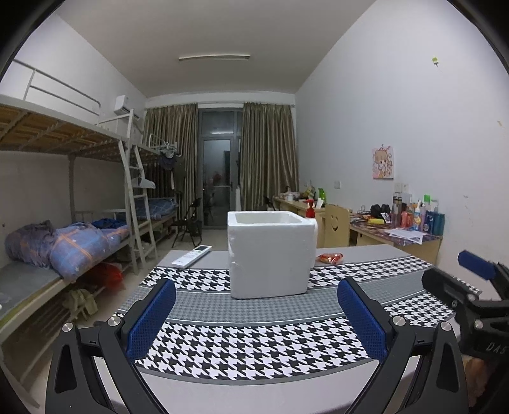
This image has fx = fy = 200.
Q1. Based on this photo, what's the distance between the white remote at (191, 255) and the white foam box at (270, 253) (mm)? Roughly is fine. Tell me briefly.
A1. Just about 309 mm.

Q2. What's the actual width across the white foam box at (270, 253) (mm)? Roughly is fine. Tell me briefly.
A2. 181 mm wide.

Q3. How do the small red-orange packet at (330, 258) and the white foam box at (270, 253) compare, which is closer to the camera? Tell me briefly.
A3. The white foam box, by the look of it.

Q4. Which object has the greater depth, the white remote at (191, 255) or the houndstooth mat at (254, 344)? Tell me briefly.
A4. The more distant is the white remote.

